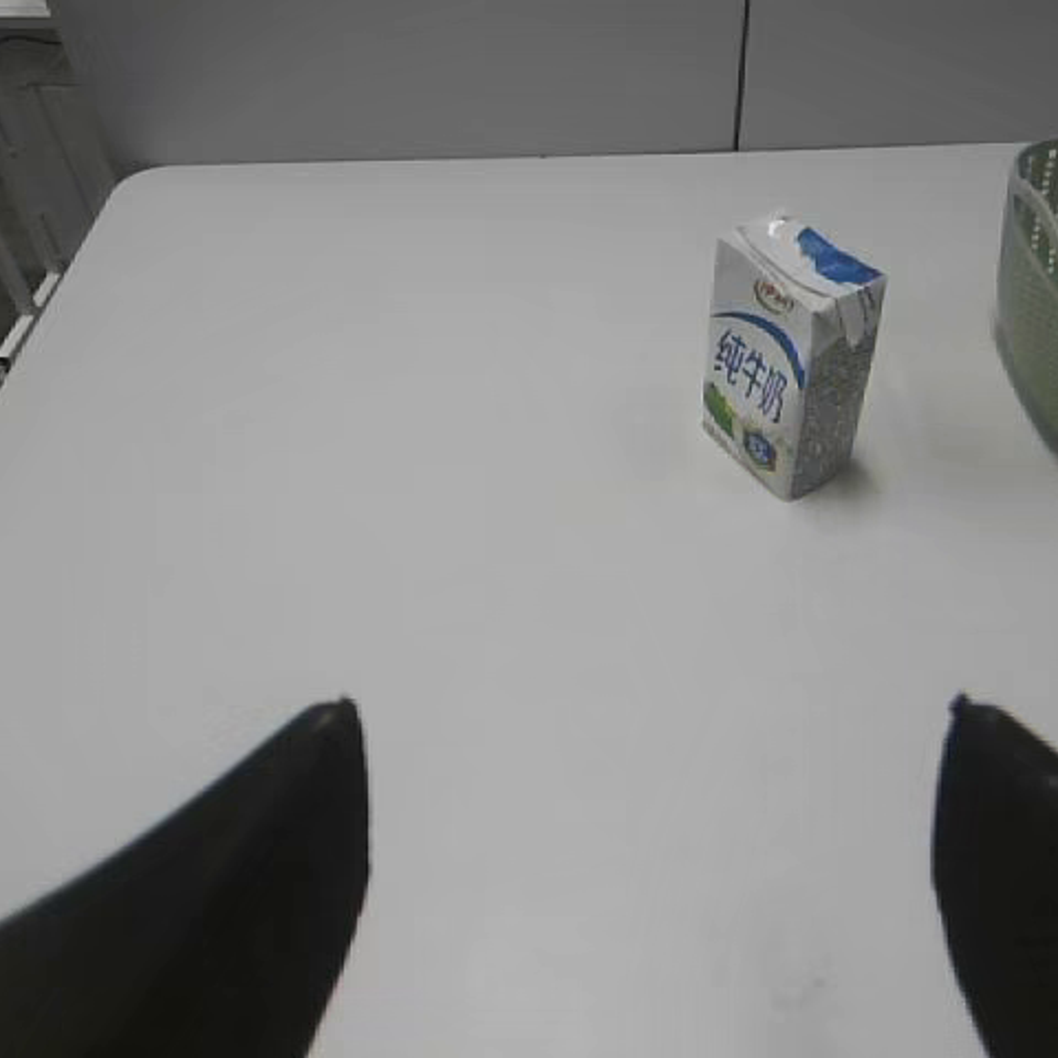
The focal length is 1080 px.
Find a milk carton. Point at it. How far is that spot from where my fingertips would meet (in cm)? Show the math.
Where the fingertips would meet: pixel (652, 790), depth: about 12.0 cm
Milk carton: pixel (794, 318), depth: about 43.2 cm
Forward = object depth - fingertip depth = 43.2 - 12.0 = 31.2 cm
Right of the fingertips: about 6.2 cm
Down from the fingertips: about -10.4 cm
Distance = sqrt(forward^2 + right^2 + down^2) = sqrt(31.2^2 + 6.2^2 + (-10.4)^2) = 33.5 cm
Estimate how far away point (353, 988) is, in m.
0.337
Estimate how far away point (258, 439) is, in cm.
52.5
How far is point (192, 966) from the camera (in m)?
0.077
